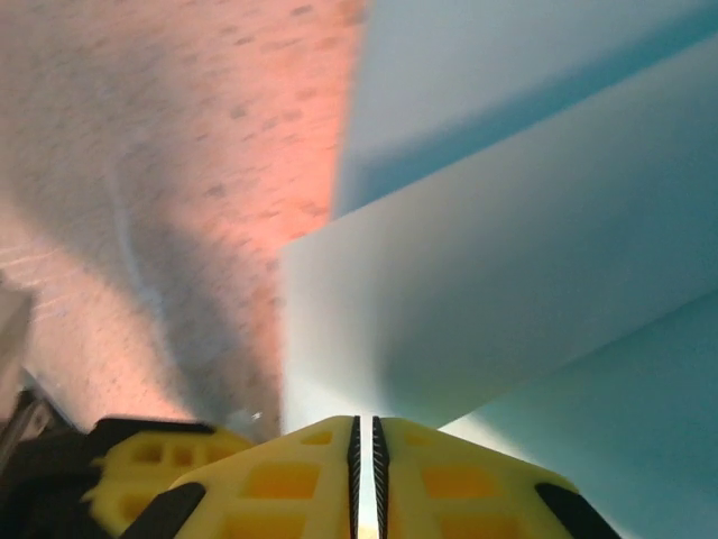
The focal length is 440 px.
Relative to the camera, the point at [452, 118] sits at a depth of 7.8 cm.
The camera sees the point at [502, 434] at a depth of 9.3 cm.
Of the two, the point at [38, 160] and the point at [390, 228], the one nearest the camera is the point at [390, 228].
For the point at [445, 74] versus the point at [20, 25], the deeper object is the point at [20, 25].
